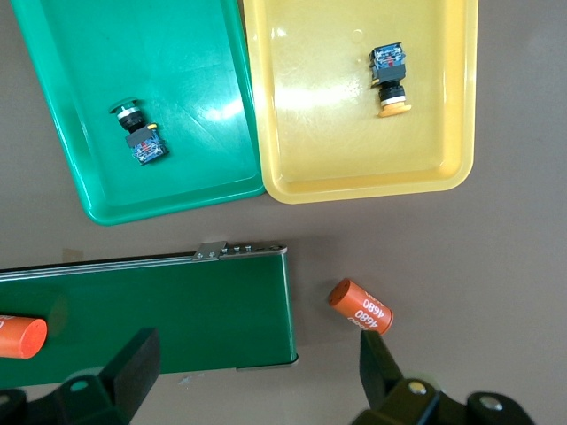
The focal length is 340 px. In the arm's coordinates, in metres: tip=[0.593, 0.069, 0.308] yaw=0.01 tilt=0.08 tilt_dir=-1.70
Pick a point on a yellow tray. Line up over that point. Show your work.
Yellow tray: at (328, 150)
Going straight down, the gripper lands at: (277, 214)
Offset right in the picture ≈ 0.067 m
Offset up in the picture ≈ 0.085 m
Picture right, in the arm's axes = (cos(yaw), sin(yaw)) = (cos(0.01), sin(0.01)) = (1.000, 0.010)
Picture up, in the arm's axes = (-sin(yaw), cos(yaw)) = (-0.010, 1.000)
Move = offset right × picture right + offset up × picture up = 0.067 × (1.000, 0.010) + 0.085 × (-0.010, 1.000) = (0.066, 0.086) m
Target = tip + move = (0.593, 0.069) + (0.066, 0.086) = (0.659, 0.155) m
Length of the move = √(0.066² + 0.086²) = 0.108 m
Already lined up (within 0.02 m)? 0.108 ≥ 0.02, so no
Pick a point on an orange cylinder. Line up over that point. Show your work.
Orange cylinder: at (349, 298)
Going straight down, the gripper lands at: (277, 214)
Offset right in the picture ≈ 0.094 m
Offset up in the picture ≈ -0.110 m
Picture right, in the arm's axes = (cos(yaw), sin(yaw)) = (cos(0.01), sin(0.01)) = (1.000, 0.010)
Picture up, in the arm's axes = (-sin(yaw), cos(yaw)) = (-0.010, 1.000)
Move = offset right × picture right + offset up × picture up = 0.094 × (1.000, 0.010) + (-0.110) × (-0.010, 1.000) = (0.095, -0.109) m
Target = tip + move = (0.593, 0.069) + (0.095, -0.109) = (0.688, -0.040) m
Length of the move = √(0.095² + (-0.109)²) = 0.145 m
Already lined up (within 0.02 m)? 0.145 ≥ 0.02, so no
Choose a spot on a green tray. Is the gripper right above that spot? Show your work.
Green tray: at (172, 55)
Going straight down, the gripper lands at: (277, 214)
Offset right in the picture ≈ -0.128 m
Offset up in the picture ≈ 0.204 m
Picture right, in the arm's axes = (cos(yaw), sin(yaw)) = (cos(0.01), sin(0.01)) = (1.000, 0.010)
Picture up, in the arm's axes = (-sin(yaw), cos(yaw)) = (-0.010, 1.000)
Move = offset right × picture right + offset up × picture up = -0.128 × (1.000, 0.010) + 0.204 × (-0.010, 1.000) = (-0.130, 0.203) m
Target = tip + move = (0.593, 0.069) + (-0.130, 0.203) = (0.463, 0.272) m
Length of the move = √((-0.130)² + 0.203²) = 0.241 m
Lined up (within 0.02 m)? 0.241 ≥ 0.02, so no
